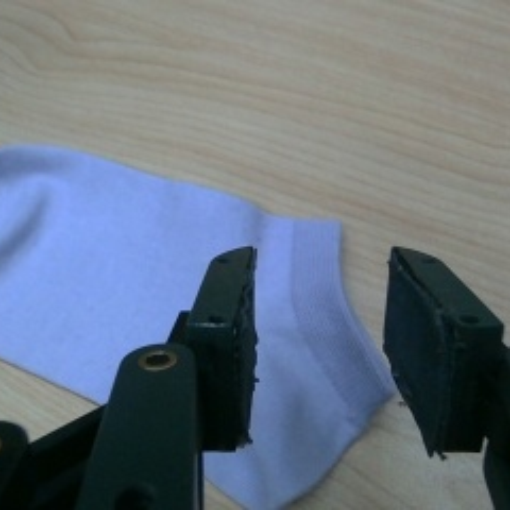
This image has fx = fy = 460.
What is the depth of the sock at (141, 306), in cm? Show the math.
Actual span: about 8.4 cm
Opposite edges: (88, 397), (210, 190)
Span in the image = sqrt((210 - 88)^2 + (397 - 190)^2) = 240 px
Distance from the camera = focal length * actual span / span in the image = 460 * 8.4 / 240 = 16.1 cm
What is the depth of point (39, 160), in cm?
18.6
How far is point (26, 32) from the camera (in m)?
0.241
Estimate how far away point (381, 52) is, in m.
0.214
